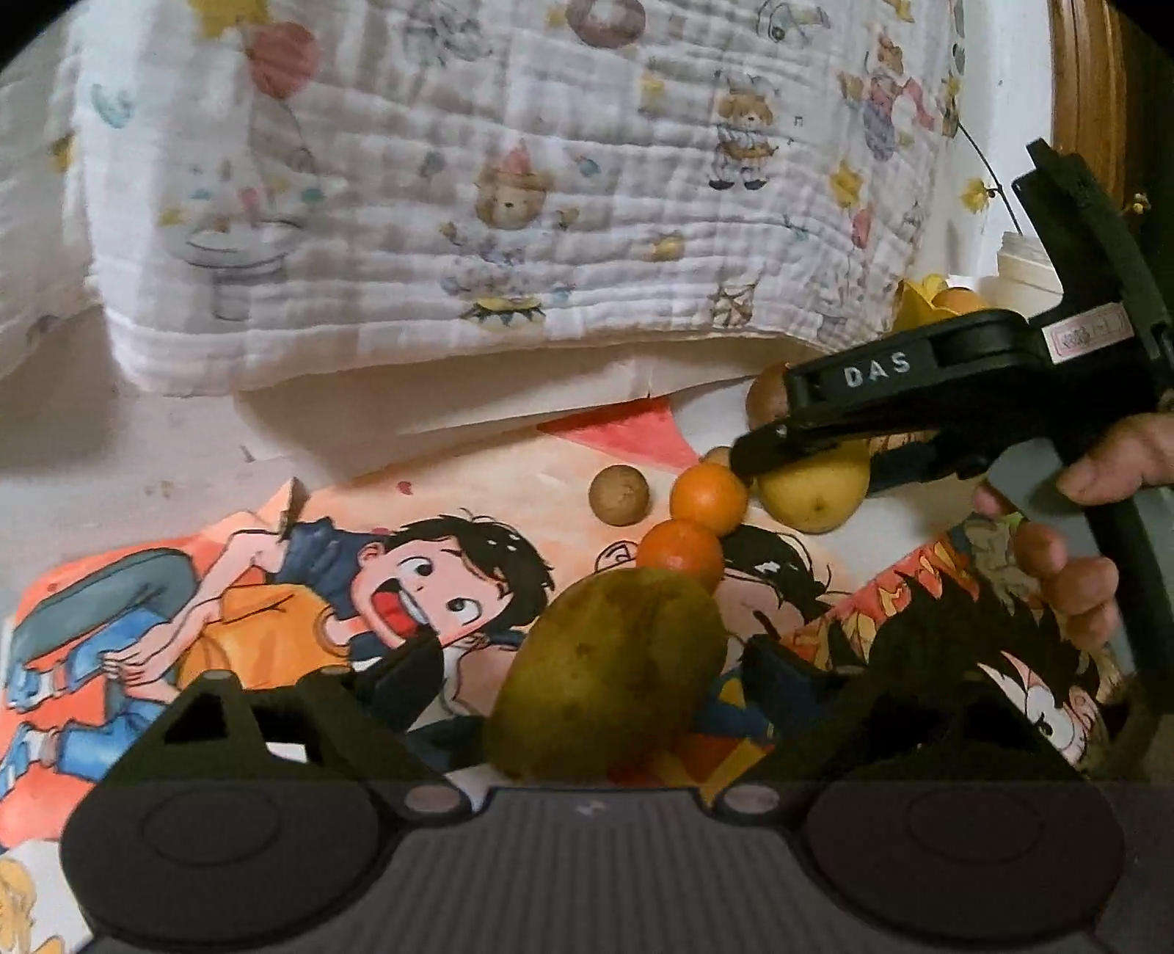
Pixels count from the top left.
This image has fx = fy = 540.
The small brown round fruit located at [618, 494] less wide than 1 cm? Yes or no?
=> no
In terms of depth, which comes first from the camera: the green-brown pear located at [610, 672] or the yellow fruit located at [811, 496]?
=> the green-brown pear
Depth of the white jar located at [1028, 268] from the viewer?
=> approximately 24.2 cm
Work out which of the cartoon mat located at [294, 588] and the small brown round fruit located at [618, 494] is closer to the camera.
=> the cartoon mat
